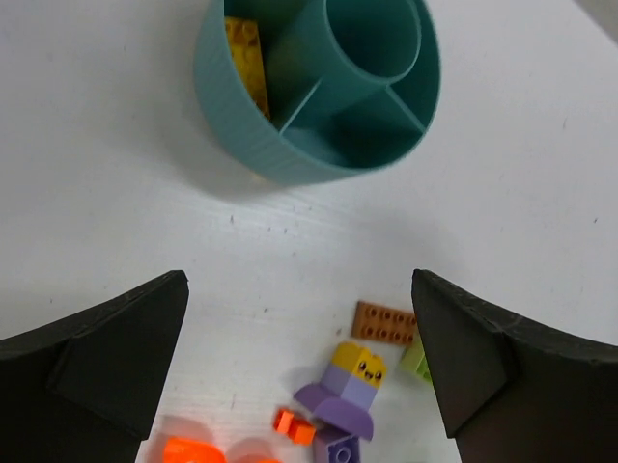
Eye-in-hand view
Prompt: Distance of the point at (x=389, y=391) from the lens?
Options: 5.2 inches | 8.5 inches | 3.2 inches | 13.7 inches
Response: 13.7 inches

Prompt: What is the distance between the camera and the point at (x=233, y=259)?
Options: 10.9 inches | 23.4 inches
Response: 10.9 inches

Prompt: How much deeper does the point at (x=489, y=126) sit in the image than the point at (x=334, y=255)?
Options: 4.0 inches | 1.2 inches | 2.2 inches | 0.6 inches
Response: 4.0 inches

